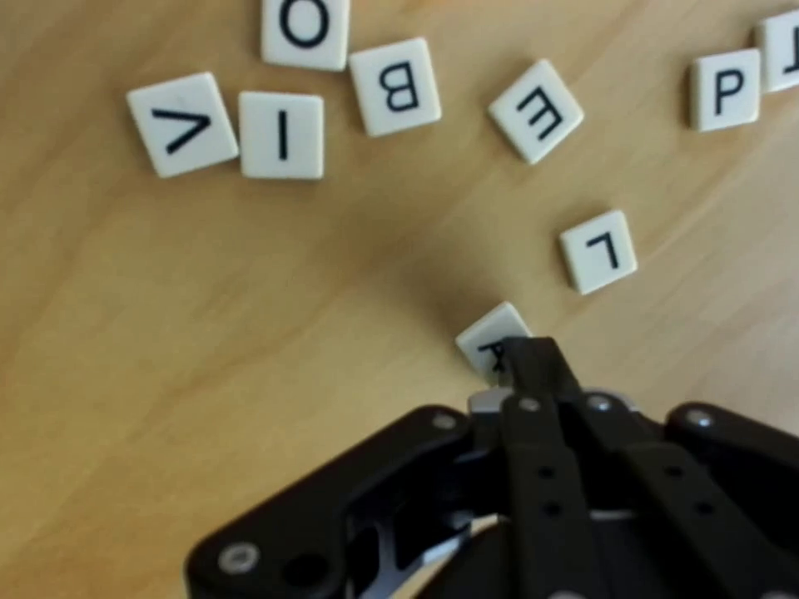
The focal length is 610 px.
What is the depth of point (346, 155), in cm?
14.8
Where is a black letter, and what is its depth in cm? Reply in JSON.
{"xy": [298, 42], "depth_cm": 13.4}
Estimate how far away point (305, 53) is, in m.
0.135
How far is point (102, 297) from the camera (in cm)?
14.4
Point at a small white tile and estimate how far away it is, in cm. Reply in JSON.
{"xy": [176, 106], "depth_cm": 13.2}
